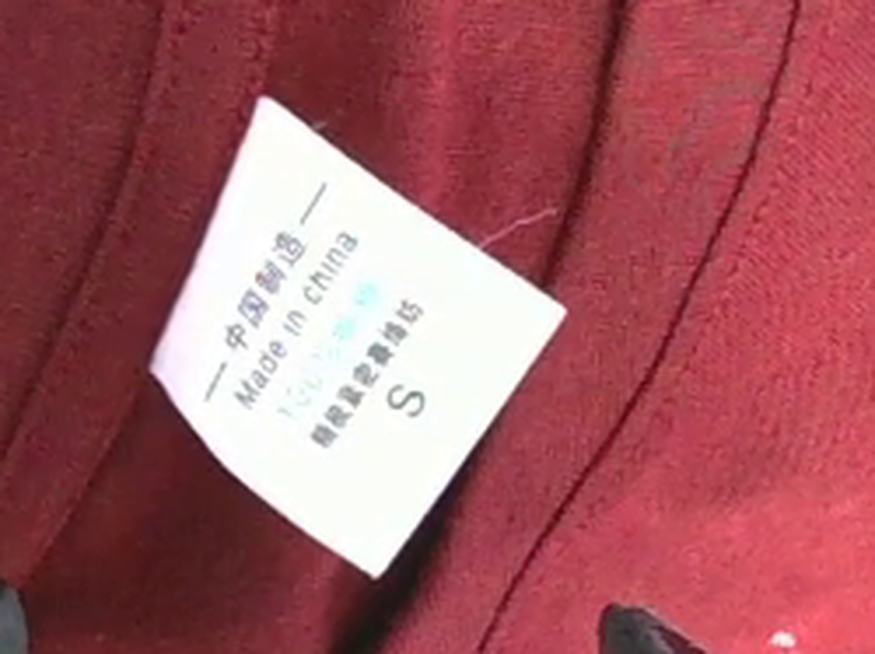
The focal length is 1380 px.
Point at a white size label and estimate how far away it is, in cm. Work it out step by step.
Location: (355, 330)
Edge pixels: (201, 253), (474, 449)
Size in pixels = √((474 − 201)² + (449 − 253)²) = 336 px
Physical size ≈ 3.2 cm
Depth = focal length × physical size ÷ size in pixels = 1380 × 3.2 ÷ 336 = 13.1 cm
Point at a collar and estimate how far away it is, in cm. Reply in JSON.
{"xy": [120, 40], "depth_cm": 11.9}
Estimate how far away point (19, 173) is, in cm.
12.2
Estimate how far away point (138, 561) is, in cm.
15.1
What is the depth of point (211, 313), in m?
0.131
